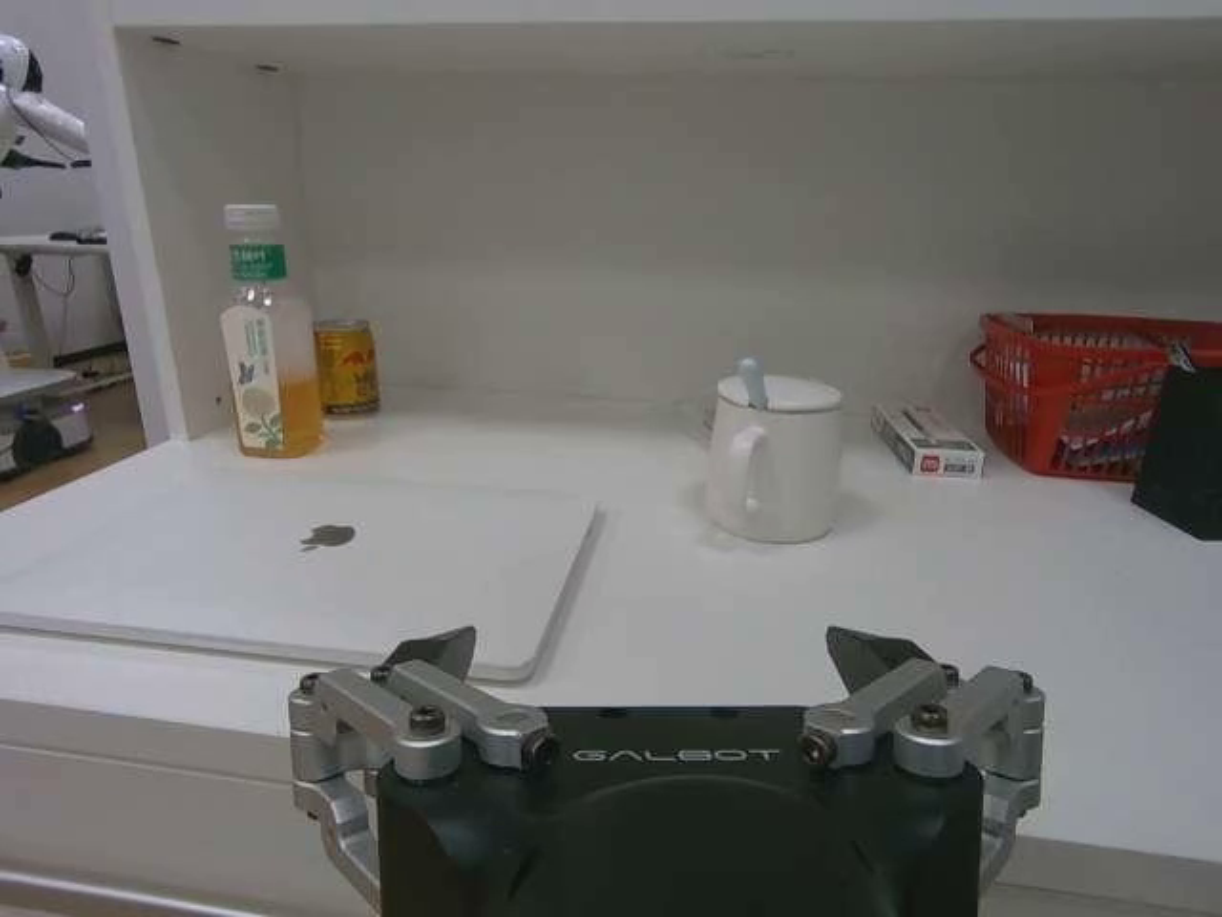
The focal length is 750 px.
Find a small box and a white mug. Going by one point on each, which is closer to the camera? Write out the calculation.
Small box: at (925, 442), depth: about 64.0 cm
White mug: at (772, 459), depth: about 48.0 cm
Comparison: 48.0 < 64.0
Answer: white mug
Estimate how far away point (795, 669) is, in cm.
36.7
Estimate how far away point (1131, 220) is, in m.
0.700
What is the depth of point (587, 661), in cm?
37.0
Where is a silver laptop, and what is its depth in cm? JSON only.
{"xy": [306, 566], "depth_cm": 43.0}
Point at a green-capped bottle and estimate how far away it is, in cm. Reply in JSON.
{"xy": [268, 335], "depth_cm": 58.9}
